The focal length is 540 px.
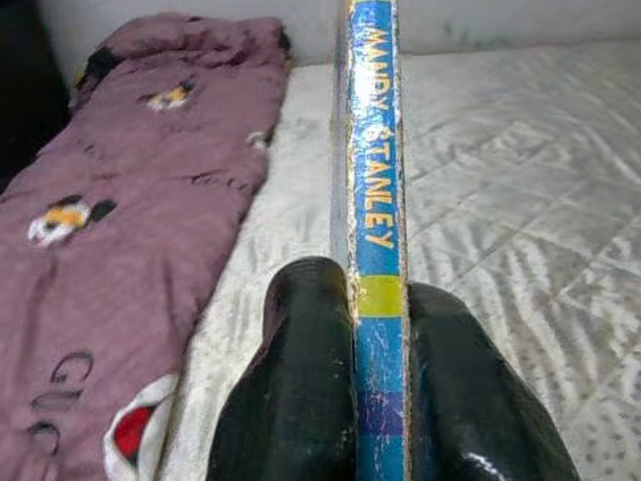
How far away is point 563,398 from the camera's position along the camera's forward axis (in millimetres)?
473

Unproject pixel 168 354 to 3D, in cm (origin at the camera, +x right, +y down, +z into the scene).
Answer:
(-15.2, 11.5, 53.4)

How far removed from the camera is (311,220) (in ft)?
2.498

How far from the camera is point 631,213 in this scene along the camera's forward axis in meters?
0.699

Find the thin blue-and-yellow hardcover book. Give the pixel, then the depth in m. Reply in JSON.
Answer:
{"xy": [375, 182], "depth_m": 0.089}

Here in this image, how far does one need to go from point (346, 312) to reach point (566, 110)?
3.418ft

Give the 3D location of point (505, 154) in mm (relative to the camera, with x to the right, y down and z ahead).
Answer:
(298, -139, 866)

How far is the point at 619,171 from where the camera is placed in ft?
2.594

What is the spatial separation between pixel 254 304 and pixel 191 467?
0.211 meters

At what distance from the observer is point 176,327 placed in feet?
1.868

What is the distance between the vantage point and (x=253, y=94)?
3.691ft

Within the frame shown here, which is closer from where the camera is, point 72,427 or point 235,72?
point 72,427

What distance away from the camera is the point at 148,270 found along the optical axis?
2.126 ft

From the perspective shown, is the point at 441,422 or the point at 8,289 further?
the point at 8,289

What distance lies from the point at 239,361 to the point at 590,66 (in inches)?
40.88

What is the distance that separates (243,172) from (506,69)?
0.695 metres

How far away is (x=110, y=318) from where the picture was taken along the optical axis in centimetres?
58.5

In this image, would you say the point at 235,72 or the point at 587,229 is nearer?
the point at 587,229
